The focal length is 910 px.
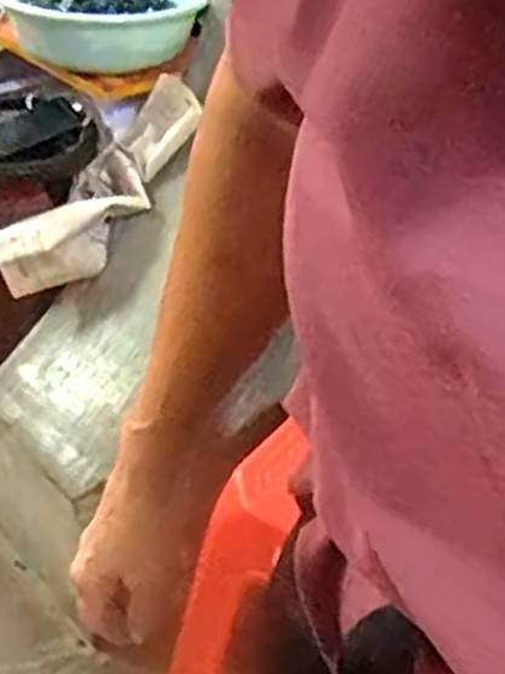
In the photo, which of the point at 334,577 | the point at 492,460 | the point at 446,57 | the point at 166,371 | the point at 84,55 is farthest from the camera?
the point at 84,55

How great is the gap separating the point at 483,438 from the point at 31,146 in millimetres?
1065

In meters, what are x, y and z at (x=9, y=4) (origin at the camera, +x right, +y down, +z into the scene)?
(-0.310, -0.423, 1.149)

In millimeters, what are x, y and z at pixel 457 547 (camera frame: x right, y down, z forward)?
(59, 60, 266)

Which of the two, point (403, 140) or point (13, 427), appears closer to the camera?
point (403, 140)

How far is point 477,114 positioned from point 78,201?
104.2 cm

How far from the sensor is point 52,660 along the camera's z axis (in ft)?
4.162

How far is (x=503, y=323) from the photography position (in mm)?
209

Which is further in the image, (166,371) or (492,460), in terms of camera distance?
(166,371)

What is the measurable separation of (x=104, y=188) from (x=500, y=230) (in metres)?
1.094

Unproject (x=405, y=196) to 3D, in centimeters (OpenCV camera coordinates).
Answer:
(3.6, -3.3, 21.4)

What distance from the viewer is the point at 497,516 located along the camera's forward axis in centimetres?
24.4

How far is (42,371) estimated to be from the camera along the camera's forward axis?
123.3cm

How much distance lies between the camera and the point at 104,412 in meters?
1.189

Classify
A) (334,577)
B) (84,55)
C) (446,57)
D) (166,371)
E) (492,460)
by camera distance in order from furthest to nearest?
1. (84,55)
2. (166,371)
3. (334,577)
4. (492,460)
5. (446,57)

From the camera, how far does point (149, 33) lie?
1199mm

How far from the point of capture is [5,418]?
1231 mm

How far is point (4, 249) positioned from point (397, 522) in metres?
0.967

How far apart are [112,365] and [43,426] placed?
120 mm

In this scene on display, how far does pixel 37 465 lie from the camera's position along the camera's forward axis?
121.2 cm

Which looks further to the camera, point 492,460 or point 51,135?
point 51,135

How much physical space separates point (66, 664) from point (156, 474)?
864 mm

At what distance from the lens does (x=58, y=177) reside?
4.030ft
